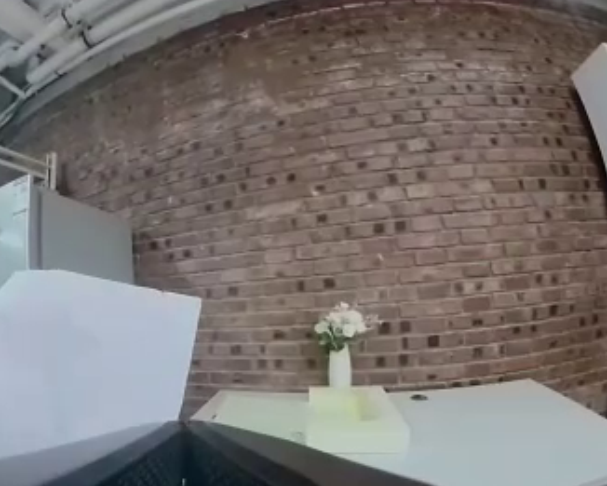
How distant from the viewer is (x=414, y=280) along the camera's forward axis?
1.050 m

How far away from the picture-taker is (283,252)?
1079mm

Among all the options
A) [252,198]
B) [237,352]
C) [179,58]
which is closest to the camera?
[237,352]

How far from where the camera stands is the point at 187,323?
0.769 ft

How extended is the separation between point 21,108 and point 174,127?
57.82 inches

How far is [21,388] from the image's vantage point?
0.415 feet

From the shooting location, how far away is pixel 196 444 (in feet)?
0.257

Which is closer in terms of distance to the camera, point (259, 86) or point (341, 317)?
point (341, 317)

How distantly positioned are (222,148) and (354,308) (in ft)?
2.706

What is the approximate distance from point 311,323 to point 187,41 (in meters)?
1.496

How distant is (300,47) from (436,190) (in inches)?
32.58

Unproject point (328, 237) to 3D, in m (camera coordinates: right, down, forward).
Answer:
(0.092, -0.021, 1.083)

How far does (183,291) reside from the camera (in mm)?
1066

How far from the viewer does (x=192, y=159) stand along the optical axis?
1156 millimetres

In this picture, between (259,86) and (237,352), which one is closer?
(237,352)

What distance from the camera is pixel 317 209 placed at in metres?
1.099

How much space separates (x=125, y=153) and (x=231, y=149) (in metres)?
0.558

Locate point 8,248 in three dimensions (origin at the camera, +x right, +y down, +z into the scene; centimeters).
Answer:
(-78.7, -2.1, 49.1)

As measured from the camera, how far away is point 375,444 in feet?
1.921

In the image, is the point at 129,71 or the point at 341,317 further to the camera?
the point at 129,71

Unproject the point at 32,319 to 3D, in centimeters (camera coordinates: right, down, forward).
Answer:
(-22.2, 5.9, 15.5)

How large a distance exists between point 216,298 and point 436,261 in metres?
0.828

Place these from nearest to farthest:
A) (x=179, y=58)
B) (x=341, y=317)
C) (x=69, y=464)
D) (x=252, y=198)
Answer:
1. (x=69, y=464)
2. (x=341, y=317)
3. (x=252, y=198)
4. (x=179, y=58)
